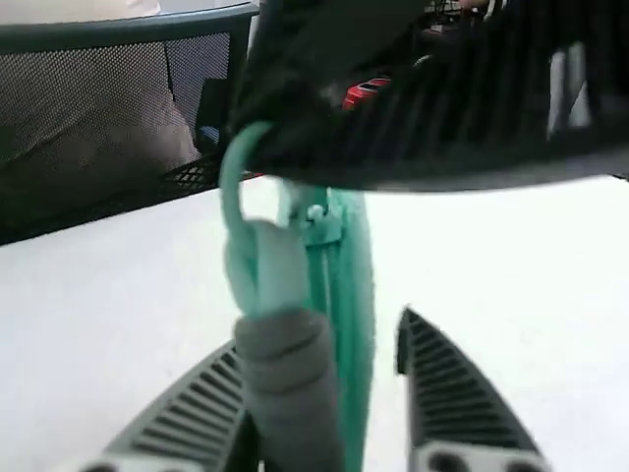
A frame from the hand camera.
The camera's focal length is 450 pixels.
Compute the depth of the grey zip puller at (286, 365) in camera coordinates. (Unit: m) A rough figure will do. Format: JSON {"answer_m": 0.08}
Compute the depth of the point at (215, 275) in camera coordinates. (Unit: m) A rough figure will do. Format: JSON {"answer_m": 0.41}
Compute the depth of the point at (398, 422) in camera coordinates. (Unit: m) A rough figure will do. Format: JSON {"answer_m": 0.31}
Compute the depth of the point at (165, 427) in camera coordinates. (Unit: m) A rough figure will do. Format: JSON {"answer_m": 0.09}
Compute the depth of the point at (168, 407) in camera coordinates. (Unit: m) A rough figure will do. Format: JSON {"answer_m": 0.09}
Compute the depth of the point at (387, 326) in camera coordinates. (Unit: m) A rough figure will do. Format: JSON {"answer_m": 0.37}
